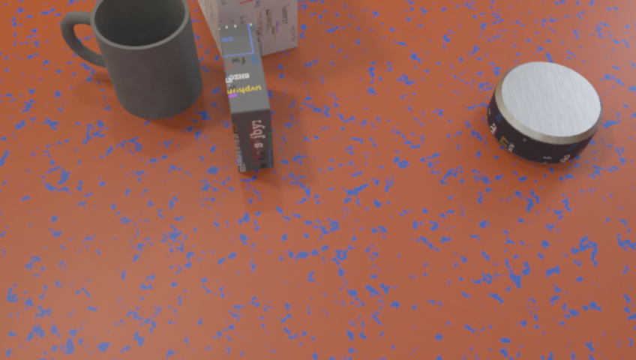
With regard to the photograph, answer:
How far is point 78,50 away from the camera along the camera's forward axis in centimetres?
51.0

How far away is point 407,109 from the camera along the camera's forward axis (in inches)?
20.78

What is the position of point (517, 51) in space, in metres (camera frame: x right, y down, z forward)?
(0.181, -0.117, 0.569)

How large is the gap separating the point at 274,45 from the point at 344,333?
26.4 cm

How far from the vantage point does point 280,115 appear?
520 millimetres

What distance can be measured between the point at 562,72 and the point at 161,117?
33.0 centimetres

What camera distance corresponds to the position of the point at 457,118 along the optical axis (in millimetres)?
524

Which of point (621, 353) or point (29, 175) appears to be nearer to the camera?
point (621, 353)

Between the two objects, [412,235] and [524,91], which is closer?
[412,235]

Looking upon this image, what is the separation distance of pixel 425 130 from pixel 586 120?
12.3cm

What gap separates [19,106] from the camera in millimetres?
517

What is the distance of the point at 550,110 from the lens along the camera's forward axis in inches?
19.12

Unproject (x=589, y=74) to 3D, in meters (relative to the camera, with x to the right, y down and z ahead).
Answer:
(0.241, -0.094, 0.556)

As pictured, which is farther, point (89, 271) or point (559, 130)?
point (559, 130)

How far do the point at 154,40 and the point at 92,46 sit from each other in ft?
0.214

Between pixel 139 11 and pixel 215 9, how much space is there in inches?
2.42

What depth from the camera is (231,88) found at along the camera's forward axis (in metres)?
0.439

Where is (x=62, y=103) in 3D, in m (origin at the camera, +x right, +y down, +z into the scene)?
(-0.213, -0.064, 0.520)

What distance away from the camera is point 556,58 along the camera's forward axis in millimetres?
566

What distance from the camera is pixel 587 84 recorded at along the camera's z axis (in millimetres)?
502

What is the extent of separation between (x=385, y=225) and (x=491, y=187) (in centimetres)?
9.2
